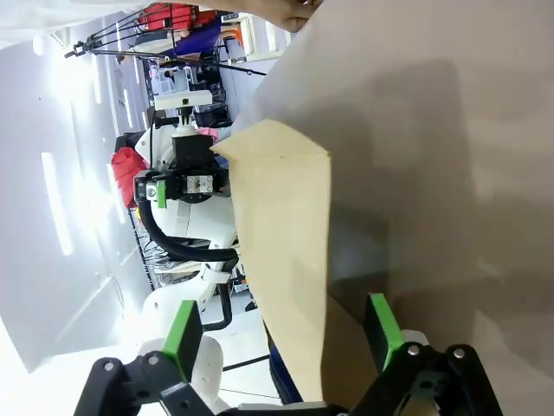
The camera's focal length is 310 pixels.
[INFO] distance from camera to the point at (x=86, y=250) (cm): 331
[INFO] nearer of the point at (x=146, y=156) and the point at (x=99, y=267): point at (x=146, y=156)
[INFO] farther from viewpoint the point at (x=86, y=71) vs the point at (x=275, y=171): point at (x=86, y=71)
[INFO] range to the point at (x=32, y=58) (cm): 240
